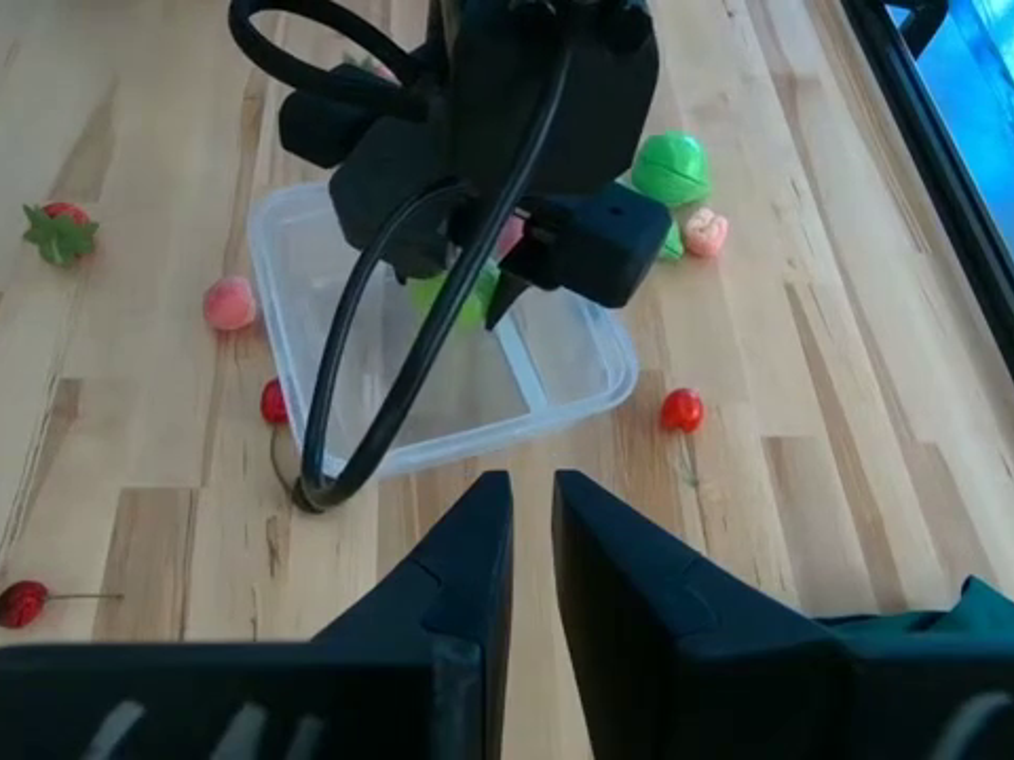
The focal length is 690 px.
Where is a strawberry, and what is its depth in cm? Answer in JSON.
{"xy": [55, 233], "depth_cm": 39.9}
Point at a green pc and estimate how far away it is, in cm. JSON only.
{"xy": [670, 163], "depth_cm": 45.4}
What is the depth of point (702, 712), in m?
0.053
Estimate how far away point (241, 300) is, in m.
0.396
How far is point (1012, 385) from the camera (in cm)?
44.1
